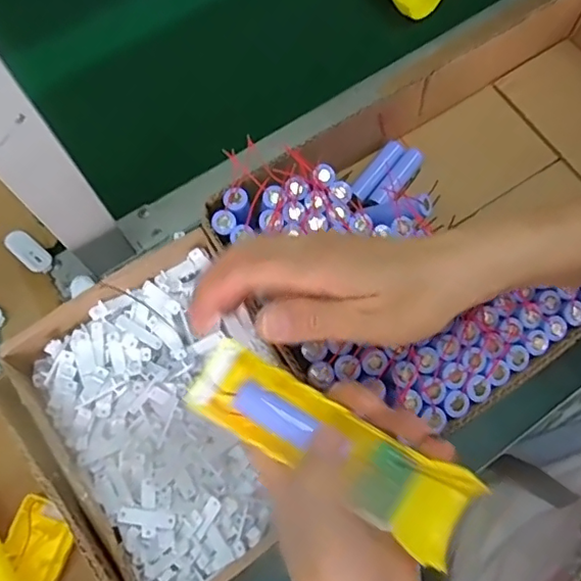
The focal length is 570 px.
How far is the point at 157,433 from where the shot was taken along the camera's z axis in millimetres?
406

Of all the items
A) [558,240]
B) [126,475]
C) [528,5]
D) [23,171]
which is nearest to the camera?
[558,240]

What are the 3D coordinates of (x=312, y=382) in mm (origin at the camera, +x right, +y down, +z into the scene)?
(16, 62, 384)

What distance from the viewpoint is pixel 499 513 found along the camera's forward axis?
0.477 metres

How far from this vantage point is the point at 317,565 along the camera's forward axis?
268mm

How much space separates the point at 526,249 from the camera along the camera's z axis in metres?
0.302

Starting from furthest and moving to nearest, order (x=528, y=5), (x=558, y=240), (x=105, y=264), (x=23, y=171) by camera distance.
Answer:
(x=528, y=5)
(x=105, y=264)
(x=23, y=171)
(x=558, y=240)

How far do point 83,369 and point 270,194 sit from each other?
0.184 meters

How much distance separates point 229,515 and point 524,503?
0.823ft

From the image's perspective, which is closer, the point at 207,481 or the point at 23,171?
the point at 23,171

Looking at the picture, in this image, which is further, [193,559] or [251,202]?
[251,202]

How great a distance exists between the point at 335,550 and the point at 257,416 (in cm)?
7.5

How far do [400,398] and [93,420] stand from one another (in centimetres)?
20.9

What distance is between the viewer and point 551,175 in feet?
1.678

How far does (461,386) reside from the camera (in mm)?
383

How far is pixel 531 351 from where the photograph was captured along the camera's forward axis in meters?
0.393

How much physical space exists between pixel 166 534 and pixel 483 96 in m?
0.463

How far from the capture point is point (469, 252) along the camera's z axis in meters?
0.297

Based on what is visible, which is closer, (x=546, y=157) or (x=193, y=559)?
(x=193, y=559)

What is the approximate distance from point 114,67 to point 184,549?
47.1cm

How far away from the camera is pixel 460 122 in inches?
21.25

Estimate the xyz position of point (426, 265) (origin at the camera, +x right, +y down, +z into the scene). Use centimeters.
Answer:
(7.1, -1.3, 29.3)

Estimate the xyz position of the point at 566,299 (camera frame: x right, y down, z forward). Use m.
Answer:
(0.199, 0.006, 0.402)
